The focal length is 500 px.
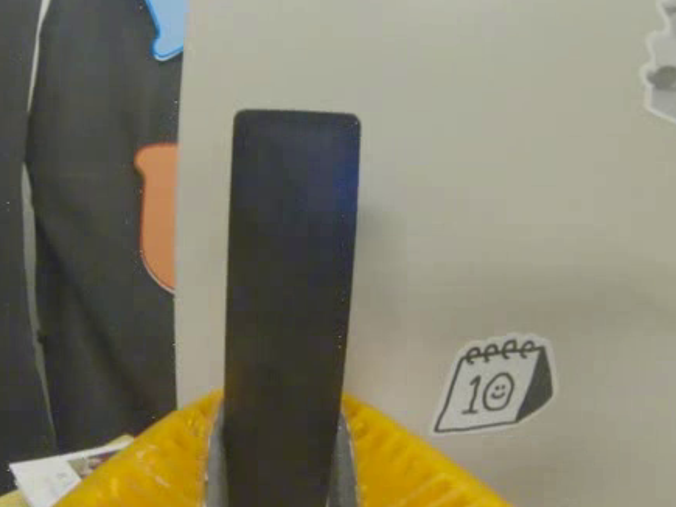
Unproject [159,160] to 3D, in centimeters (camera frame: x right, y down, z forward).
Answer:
(-31.9, -18.8, 84.3)

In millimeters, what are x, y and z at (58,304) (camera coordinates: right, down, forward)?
(-596, 140, 958)

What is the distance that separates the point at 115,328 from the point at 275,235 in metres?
0.929

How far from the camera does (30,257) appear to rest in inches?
37.51

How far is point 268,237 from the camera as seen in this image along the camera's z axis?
0.126 m

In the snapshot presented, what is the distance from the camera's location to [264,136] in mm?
123

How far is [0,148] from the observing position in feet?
2.731

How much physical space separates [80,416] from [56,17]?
1.050 metres

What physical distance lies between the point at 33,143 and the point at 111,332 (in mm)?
487

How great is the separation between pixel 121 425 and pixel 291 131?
1088 mm

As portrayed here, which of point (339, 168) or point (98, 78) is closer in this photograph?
point (339, 168)

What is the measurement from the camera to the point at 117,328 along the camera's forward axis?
0.929 metres

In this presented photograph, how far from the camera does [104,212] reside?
34.85 inches

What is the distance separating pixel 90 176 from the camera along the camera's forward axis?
0.879 metres

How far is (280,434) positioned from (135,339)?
2.917ft

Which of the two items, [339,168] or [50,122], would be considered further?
[50,122]

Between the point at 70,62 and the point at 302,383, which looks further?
the point at 70,62

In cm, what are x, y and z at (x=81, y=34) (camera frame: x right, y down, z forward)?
(-51.8, -50.9, 83.4)

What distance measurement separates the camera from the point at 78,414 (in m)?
1.017

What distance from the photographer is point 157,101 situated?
2.710ft

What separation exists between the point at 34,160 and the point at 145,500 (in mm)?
1041
